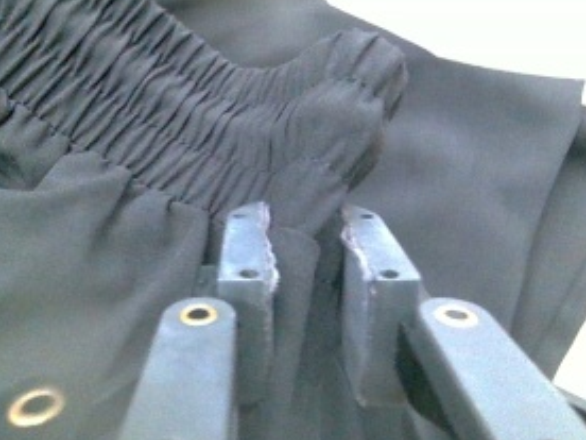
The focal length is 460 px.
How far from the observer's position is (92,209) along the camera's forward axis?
12.9 cm

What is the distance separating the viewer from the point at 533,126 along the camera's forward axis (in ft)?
0.657

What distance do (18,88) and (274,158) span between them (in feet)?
0.278

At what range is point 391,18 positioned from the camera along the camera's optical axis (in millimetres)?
289

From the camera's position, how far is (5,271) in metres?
0.115

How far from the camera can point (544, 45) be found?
0.263 meters

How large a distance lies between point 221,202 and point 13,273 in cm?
6.1

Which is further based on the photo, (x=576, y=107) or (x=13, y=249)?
(x=576, y=107)

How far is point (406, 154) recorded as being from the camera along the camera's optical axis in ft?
0.642

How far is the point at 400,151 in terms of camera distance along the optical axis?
19.7 centimetres

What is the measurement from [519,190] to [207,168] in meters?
0.119

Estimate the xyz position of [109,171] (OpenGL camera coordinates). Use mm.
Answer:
(-59, 16, -144)

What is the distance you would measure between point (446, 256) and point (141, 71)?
0.425ft

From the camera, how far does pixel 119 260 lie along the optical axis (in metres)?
0.126

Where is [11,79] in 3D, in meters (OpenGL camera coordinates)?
(-0.089, 0.044, -0.138)

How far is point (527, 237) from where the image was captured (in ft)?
0.569

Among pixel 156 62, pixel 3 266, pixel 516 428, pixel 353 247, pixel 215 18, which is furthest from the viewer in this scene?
pixel 215 18

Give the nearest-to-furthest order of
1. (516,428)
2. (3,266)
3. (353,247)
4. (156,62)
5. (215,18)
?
(516,428) < (353,247) < (3,266) < (156,62) < (215,18)

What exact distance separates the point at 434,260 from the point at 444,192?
2.9 centimetres

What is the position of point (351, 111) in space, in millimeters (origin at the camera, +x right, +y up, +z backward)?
(16, 30, -127)

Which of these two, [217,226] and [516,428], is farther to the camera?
[217,226]

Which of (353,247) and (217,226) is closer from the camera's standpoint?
(353,247)

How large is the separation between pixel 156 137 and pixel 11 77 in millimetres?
48
